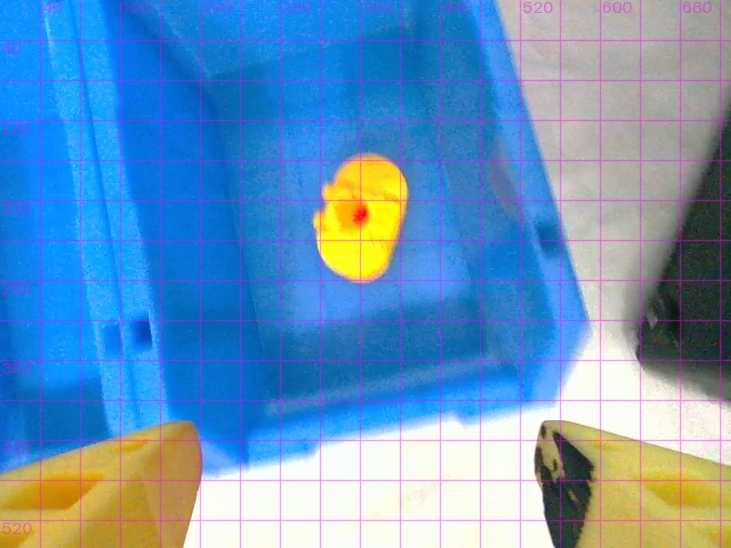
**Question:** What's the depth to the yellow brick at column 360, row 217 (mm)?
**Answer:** 231 millimeters

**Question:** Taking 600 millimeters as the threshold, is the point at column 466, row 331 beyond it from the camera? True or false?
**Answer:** false

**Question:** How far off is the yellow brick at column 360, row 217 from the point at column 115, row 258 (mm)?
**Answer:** 116 millimeters

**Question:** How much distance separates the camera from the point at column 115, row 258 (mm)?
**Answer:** 157 millimeters

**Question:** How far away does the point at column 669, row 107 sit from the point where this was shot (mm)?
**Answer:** 259 millimeters

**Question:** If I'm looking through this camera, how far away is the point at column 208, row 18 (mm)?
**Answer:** 233 millimeters

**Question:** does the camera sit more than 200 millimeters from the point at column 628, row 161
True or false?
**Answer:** true

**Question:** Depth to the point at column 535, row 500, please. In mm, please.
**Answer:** 245 millimeters

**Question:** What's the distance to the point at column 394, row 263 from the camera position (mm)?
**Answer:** 259 millimeters

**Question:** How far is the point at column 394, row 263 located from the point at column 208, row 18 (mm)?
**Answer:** 164 millimeters

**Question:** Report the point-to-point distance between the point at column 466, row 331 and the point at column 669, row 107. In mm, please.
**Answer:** 177 millimeters

